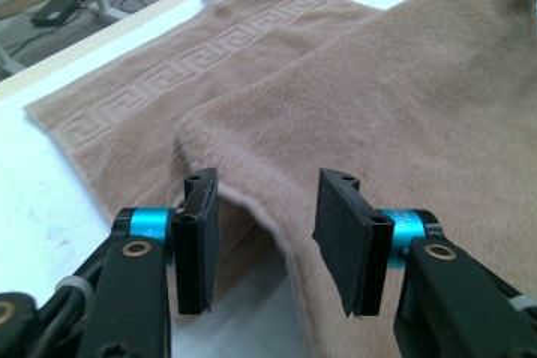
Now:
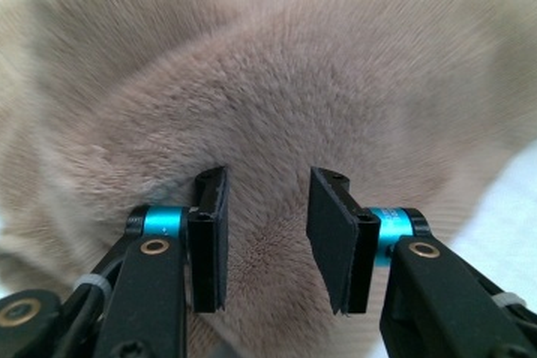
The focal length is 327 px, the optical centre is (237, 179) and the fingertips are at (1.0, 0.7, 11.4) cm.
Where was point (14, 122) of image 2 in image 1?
[107, 152]
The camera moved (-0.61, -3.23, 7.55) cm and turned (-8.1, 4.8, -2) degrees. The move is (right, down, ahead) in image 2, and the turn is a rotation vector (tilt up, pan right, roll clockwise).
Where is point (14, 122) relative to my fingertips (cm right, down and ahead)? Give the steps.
In image 1: (107, 152)
Lens distortion: small
With the camera's turn undone = (107, 152) rotated by (8.1, -4.8, 2) degrees = (72, 97)
Disparity in x = 72 - 14 = 58 px
Pixels from centre = 72 - 237 = -165 px
Depth = (focal length * move right - pixels from centre * move ahead) / disparity = (327 * (-0.61) - (-165) * 7.55) / 58 = (-199.47 - (-1245.75)) / 58 = 1046.28 / 58 = 18.0 cm
Right of the camera: about -12.4 cm
Down from the camera: about -3.2 cm
From the fingertips = (right, down, depth) - fingertips = (-12.4, -3.2, 18.0) - (1.0, 0.7, 11.4) = (-13.4, -3.9, 6.6) cm
Would the fingertips close on that exact spot? no
